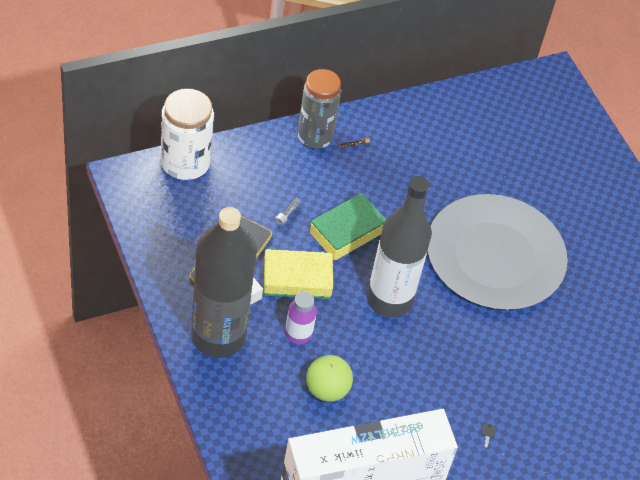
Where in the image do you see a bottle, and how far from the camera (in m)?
[301, 318], 2.303 m

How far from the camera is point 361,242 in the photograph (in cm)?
247.7

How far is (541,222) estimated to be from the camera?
2.54 meters

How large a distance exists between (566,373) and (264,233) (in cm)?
54.5

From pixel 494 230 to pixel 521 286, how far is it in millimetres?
121

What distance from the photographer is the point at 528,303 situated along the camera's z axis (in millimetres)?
2431

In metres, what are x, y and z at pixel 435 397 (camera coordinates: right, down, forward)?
(0.181, 0.247, 2.326)

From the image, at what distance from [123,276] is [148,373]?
20.4 cm

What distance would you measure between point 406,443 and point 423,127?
0.84 m

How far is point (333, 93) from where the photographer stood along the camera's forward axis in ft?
8.18

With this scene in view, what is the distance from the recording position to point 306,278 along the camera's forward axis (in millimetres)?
2397

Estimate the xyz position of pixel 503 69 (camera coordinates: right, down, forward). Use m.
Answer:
(0.342, -0.318, 2.766)

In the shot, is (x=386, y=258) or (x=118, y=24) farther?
(x=118, y=24)

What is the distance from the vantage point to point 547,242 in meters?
2.52

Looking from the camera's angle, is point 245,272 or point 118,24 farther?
point 118,24

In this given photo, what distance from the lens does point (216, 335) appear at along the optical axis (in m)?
2.27

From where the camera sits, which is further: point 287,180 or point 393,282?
point 287,180

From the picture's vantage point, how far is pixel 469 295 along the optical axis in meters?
2.43
